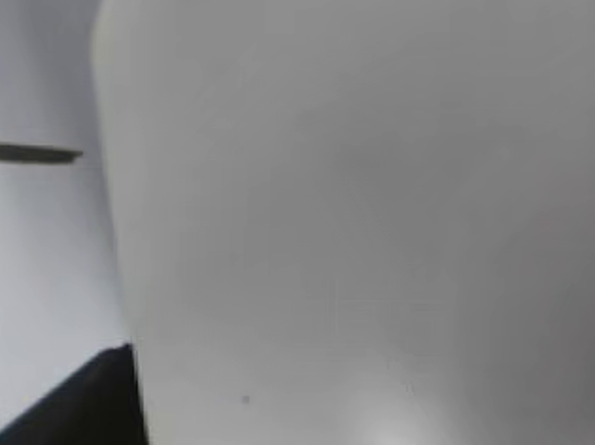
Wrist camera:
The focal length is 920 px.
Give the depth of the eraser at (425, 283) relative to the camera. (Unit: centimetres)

9.0 centimetres

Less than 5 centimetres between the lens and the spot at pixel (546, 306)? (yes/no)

No

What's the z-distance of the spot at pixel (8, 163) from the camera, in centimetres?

13.1 centimetres

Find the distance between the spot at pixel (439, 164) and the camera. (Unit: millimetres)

84 millimetres

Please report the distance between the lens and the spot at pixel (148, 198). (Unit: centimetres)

9.0 centimetres

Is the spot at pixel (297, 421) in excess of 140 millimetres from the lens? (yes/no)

No

